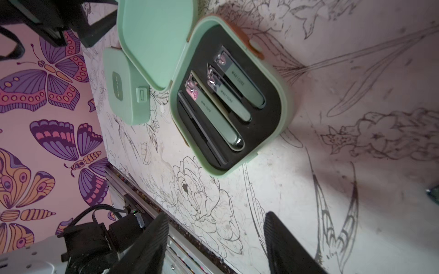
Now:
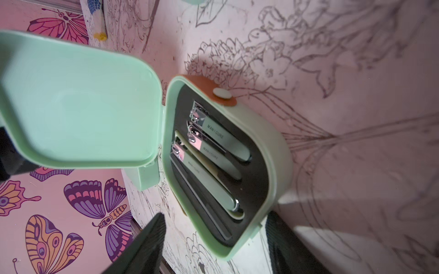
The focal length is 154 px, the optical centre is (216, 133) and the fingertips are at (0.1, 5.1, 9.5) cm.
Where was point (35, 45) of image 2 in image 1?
out of view
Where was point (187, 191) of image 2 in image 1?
[189, 126]
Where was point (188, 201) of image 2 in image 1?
[190, 134]
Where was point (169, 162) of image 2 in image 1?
[175, 99]
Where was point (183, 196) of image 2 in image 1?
[185, 129]
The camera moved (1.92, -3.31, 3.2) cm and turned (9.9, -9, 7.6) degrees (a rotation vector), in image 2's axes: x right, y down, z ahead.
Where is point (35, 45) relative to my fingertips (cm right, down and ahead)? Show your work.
In image 1: out of view, so can't triangulate
Depth by eye ≈ 9.3 cm
Right of the camera ≈ -11.0 cm
Down from the camera ≈ -5.0 cm
Offset = (right, down, depth) - fingertips = (-11.0, -5.0, 9.3) - (0.1, 5.1, 9.5) = (-11.1, -10.1, -0.2) cm
Between the fingers? no
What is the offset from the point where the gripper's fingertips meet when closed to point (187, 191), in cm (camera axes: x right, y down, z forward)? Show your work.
In image 1: (189, 126)
Lens distortion: small, but non-square pixels can throw off triangulation
Depth by eye ≈ 13.8 cm
Right of the camera ≈ -2.6 cm
Down from the camera ≈ 4.8 cm
Offset = (right, down, depth) - fingertips = (-2.6, 4.8, 13.8) - (0.1, 5.1, 9.5) = (-2.7, -0.3, 4.3) cm
Between the fingers? no
